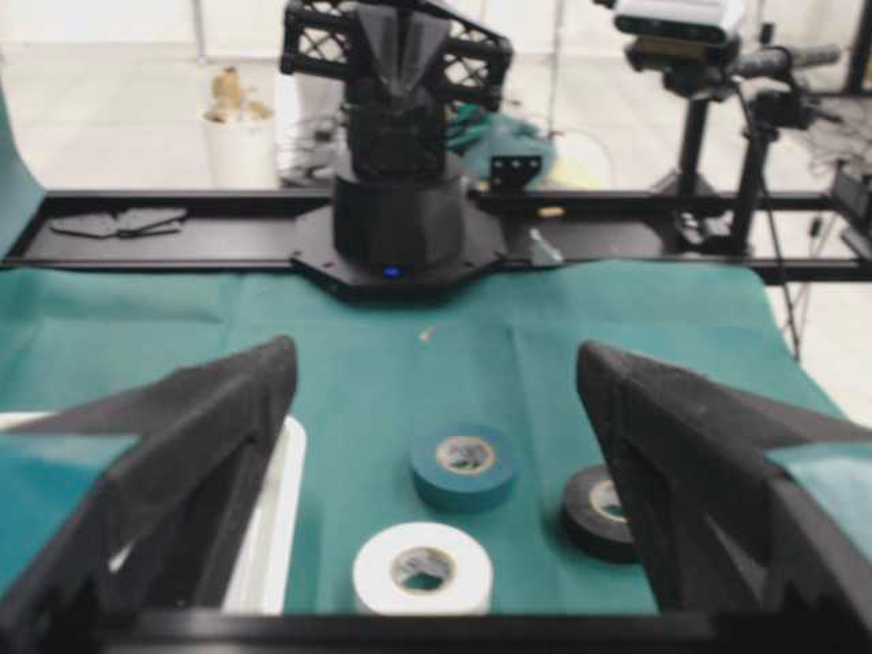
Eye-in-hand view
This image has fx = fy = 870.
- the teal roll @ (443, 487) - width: 69 millimeters
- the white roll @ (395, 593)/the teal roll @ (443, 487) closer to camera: The white roll
